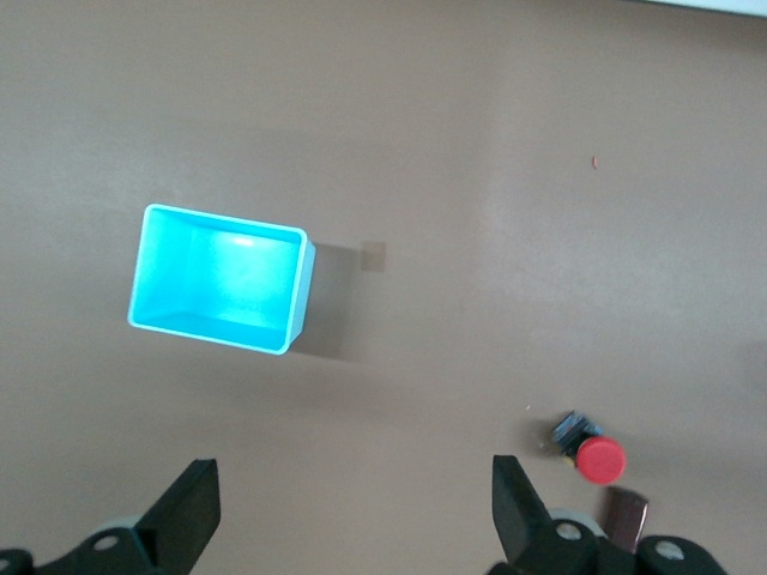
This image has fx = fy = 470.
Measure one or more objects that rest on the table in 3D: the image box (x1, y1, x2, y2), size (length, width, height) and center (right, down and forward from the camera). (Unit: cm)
1. bottle with red cap: [552, 411, 627, 485], [4.1, 3.9, 7.2], [18.2, 14.2, 41.3] cm
2. blue plastic bin: [128, 205, 315, 355], [15.0, 11.2, 6.8], [-14.1, -0.7, 43.6] cm

